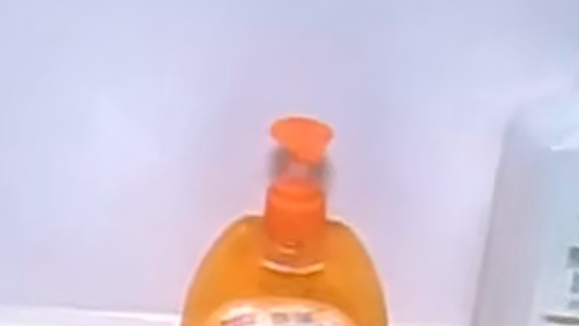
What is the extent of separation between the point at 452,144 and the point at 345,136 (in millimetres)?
55

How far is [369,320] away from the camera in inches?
25.95

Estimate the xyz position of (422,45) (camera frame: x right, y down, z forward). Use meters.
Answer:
(0.064, -0.057, 0.634)

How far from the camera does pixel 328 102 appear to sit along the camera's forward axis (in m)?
0.663

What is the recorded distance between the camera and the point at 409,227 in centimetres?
67.6

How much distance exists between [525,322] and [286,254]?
0.123 m

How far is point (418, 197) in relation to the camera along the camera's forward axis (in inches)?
26.28

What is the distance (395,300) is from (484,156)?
97mm

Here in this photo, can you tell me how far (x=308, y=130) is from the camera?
0.621 metres

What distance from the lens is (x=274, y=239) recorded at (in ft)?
2.087

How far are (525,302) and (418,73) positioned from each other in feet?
0.408

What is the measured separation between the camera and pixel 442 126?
2.115 ft

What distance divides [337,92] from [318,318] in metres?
0.115

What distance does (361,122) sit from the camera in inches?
25.94

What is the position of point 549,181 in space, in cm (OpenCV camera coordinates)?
(12.3, 0.9, 61.3)

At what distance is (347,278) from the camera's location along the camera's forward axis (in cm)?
65.5

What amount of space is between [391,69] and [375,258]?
0.105 m

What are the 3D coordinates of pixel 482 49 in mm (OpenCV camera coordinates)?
(92, -54, 625)
